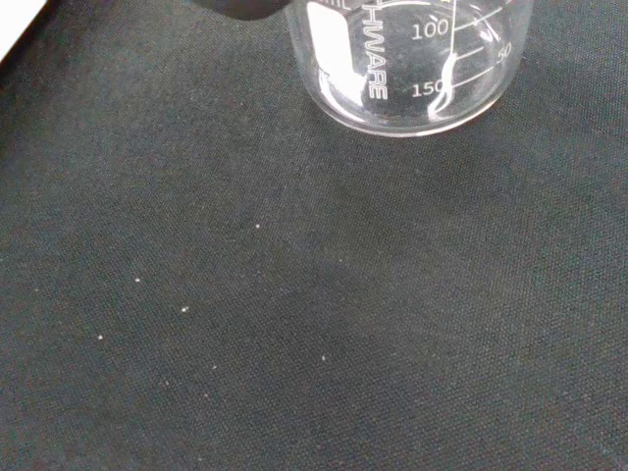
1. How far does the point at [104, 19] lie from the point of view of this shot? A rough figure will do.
~21 cm
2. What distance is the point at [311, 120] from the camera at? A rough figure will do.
~17 cm
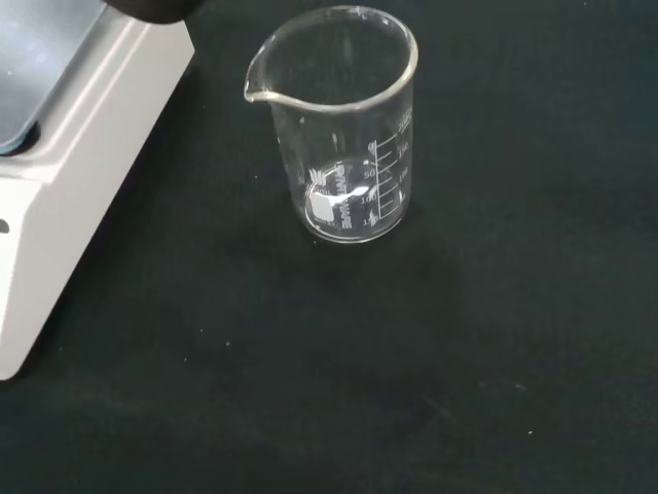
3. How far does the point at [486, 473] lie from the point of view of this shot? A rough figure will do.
~26 cm
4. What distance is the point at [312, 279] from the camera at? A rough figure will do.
~31 cm
